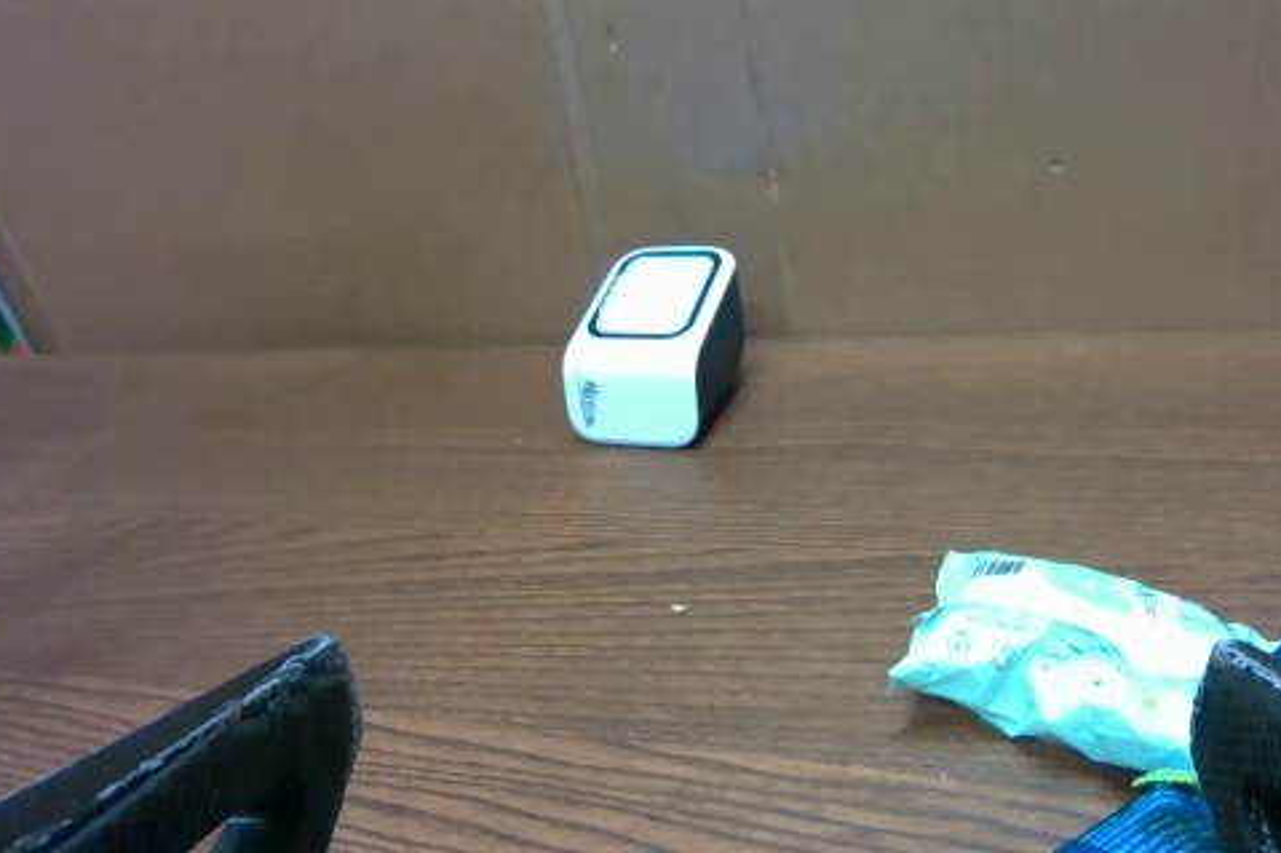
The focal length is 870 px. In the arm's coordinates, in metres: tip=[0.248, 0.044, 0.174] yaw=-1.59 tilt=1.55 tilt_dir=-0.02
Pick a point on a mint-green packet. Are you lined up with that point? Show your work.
Mint-green packet: pixel (1060, 653)
Where the gripper would land, going straight down: below the image
Gap right in the image ≈ 0.082 m
Gap up in the image ≈ 0.161 m
Image right, in the arm's axes = (cos(yaw), sin(yaw)) = (cos(-1.59), sin(-1.59)) = (-0.019, -1.000)
Image up, in the arm's axes = (-sin(yaw), cos(yaw)) = (1.000, -0.019)
Move = gap right * image right + gap up * image up = 0.082 * (-0.019, -1.000) + 0.161 * (1.000, -0.019) = (0.159, -0.085) m
Target = tip + move = (0.248, 0.044) + (0.159, -0.085) = (0.407, -0.041) m
Distance to move = sqrt(0.159^2 + (-0.085)^2) = 0.180 m
Lined up (within 0.02 m)? 0.180 >= 0.02, so no
